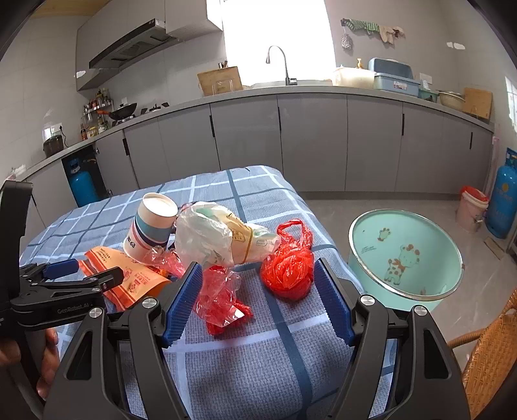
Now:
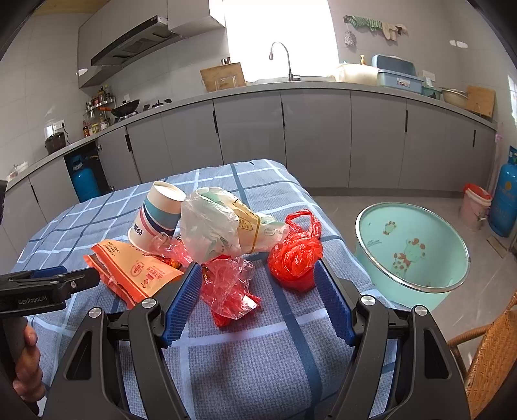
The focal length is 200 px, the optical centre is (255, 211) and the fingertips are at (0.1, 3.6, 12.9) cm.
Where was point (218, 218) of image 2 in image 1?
[213, 234]
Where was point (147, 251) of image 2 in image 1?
[142, 262]
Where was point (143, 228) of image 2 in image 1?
[136, 241]
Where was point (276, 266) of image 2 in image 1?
[268, 277]
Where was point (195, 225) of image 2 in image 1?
[190, 238]
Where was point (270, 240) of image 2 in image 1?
[262, 250]
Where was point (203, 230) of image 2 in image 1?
[198, 243]
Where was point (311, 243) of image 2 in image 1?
[302, 254]
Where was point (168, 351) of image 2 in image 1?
[166, 357]
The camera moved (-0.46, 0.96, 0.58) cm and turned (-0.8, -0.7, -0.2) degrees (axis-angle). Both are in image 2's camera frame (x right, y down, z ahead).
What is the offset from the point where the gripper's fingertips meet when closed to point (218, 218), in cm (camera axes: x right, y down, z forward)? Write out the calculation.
In image 1: (213, 234)
Lens distortion: small
Corrected for the turn = (213, 234) rotated by (0.8, 0.7, 0.2) degrees = (216, 231)
Shift in y = 231 - 218 = 13 px
Pixels from centre = 231 - 211 = 20 px
Depth = (focal length · move down - pixels from centre · move ahead) / shift = (200 · 0.96 - 20 · 0.58) / 13 = (192 - 11.6) / 13 = 180.4 / 13 = 13.9 cm
Right of the camera = (x - centre x) · depth / focal length = (218 - 255) · 13.9 / 200 = -2.6 cm
Down from the camera = (y - centre y) · depth / focal length = (218 - 211) · 13.9 / 200 = 0.5 cm
Offset = (right, down, depth) - fingertips = (-2.6, 0.5, 13.9) - (0.1, 3.6, 12.9) = (-2.7, -3.1, 1.0) cm
Would the fingertips close on that exact spot? no
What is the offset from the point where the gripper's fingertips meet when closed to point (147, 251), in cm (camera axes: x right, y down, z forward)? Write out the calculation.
In image 1: (142, 262)
Lens distortion: too large to triangulate
Depth ≈ 23.3 cm
Right of the camera ≈ -14.4 cm
Down from the camera ≈ 5.2 cm
Offset = (right, down, depth) - fingertips = (-14.4, 5.2, 23.3) - (0.1, 3.6, 12.9) = (-14.5, 1.6, 10.4) cm
Would the fingertips close on that exact spot? no
